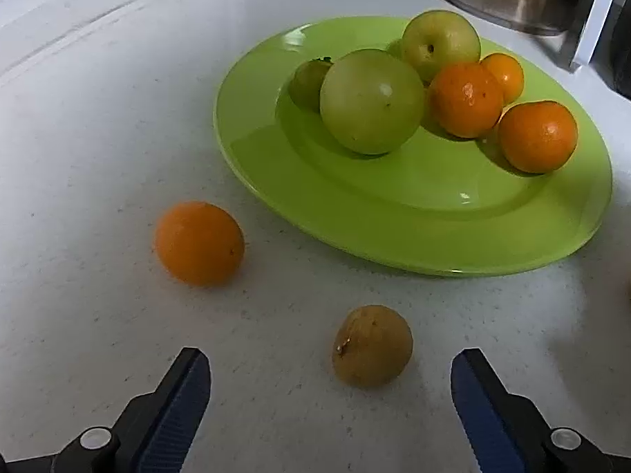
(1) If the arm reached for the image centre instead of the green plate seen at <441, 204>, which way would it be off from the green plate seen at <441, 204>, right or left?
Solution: left
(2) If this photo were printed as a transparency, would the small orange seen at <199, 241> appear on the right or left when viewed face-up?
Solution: left
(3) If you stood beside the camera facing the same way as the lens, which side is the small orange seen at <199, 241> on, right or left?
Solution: left
